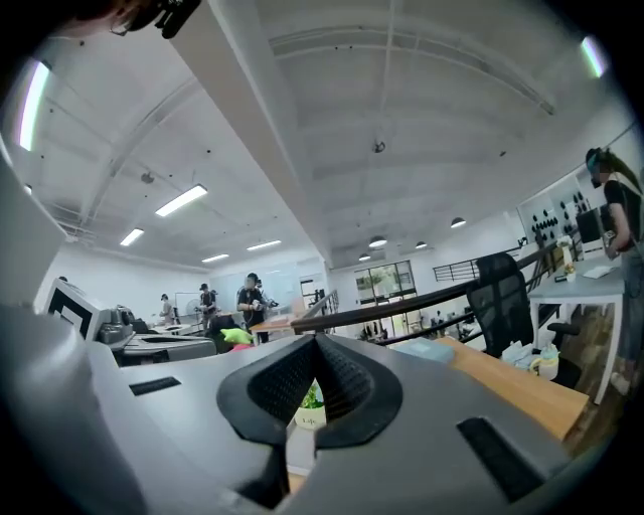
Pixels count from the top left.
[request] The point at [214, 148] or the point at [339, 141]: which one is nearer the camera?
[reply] the point at [214, 148]
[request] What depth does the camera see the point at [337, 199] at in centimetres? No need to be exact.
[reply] 413 cm
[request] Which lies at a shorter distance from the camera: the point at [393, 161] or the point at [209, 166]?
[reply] the point at [209, 166]
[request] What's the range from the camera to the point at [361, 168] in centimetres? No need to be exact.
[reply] 303 cm
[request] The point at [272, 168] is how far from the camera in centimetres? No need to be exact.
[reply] 108 cm
